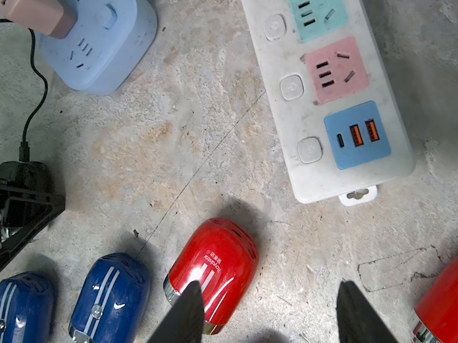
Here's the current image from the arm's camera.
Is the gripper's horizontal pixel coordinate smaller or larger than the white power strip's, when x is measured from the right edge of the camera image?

larger

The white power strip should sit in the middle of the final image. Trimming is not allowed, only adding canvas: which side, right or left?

right

